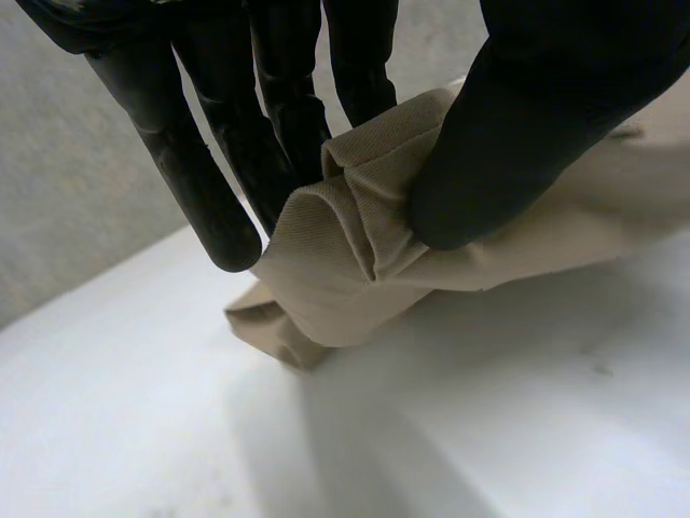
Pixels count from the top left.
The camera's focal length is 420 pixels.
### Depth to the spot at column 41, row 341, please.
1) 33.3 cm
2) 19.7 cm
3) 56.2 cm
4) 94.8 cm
3) 56.2 cm

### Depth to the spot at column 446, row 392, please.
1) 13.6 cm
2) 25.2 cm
2) 25.2 cm

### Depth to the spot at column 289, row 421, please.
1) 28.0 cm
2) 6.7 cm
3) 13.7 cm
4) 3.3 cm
1) 28.0 cm

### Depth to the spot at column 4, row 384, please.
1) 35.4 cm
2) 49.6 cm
2) 49.6 cm

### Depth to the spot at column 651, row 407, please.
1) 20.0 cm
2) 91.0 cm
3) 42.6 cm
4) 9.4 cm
1) 20.0 cm

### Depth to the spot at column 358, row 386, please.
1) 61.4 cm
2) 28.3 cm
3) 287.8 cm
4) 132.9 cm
2) 28.3 cm

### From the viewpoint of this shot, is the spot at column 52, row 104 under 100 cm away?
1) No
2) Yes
2) Yes

